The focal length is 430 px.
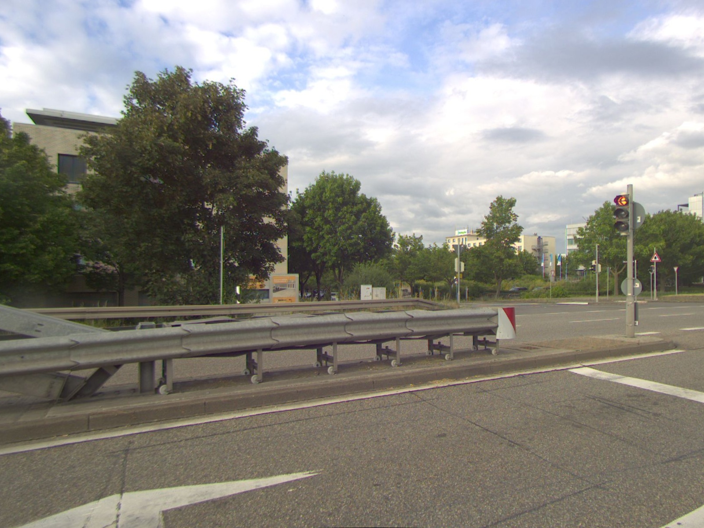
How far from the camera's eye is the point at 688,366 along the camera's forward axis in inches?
260

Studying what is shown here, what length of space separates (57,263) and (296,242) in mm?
22769

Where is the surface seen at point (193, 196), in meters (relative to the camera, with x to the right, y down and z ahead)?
(-6.40, -2.65, 18.01)

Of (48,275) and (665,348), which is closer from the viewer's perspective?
(665,348)

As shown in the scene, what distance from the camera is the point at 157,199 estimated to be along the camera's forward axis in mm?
17753

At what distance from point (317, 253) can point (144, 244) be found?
94.8ft

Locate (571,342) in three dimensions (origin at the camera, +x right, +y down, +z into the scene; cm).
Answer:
(423, 145, 812)

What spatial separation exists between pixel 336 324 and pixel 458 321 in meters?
2.09

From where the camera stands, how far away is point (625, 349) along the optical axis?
26.0ft

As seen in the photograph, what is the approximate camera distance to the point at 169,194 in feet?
52.9

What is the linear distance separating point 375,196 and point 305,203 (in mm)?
7520

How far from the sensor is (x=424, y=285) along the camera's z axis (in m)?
72.8

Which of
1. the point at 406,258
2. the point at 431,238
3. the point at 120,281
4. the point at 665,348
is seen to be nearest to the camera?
the point at 665,348

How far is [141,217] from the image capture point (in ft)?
53.4

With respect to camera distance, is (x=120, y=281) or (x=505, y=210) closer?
(x=120, y=281)

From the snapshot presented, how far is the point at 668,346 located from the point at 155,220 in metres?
16.0

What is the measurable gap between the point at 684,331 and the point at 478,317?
744cm

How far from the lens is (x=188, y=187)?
52.7ft

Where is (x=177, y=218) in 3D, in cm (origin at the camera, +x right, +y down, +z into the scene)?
(-657, -165, 1679)

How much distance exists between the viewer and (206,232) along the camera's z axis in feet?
54.9

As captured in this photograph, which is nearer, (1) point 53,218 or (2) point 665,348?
(2) point 665,348

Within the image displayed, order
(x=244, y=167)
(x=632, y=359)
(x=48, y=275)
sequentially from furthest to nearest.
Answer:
1. (x=48, y=275)
2. (x=244, y=167)
3. (x=632, y=359)

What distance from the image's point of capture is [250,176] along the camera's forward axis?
15443 mm
